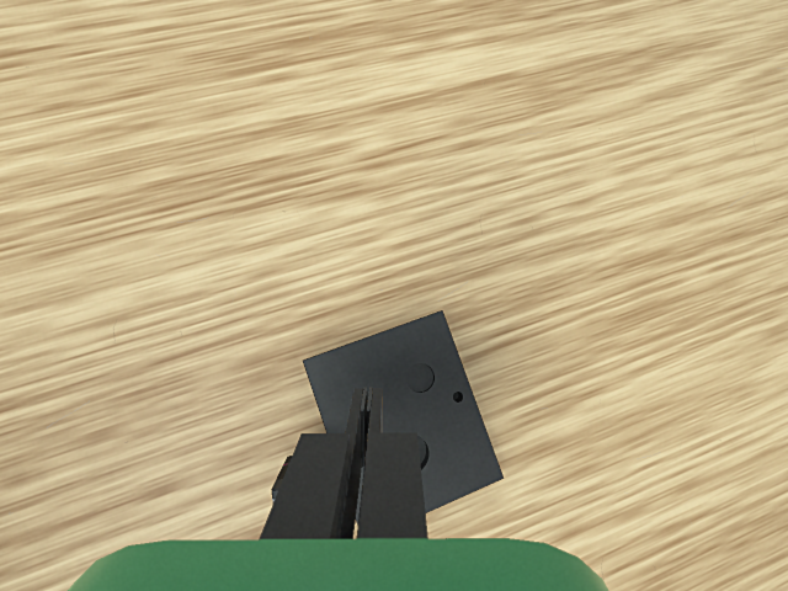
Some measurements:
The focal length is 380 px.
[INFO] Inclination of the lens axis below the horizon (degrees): 80
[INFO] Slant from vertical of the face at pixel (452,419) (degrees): 90
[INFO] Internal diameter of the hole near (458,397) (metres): 0.006
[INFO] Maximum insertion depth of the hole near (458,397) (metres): 0.009
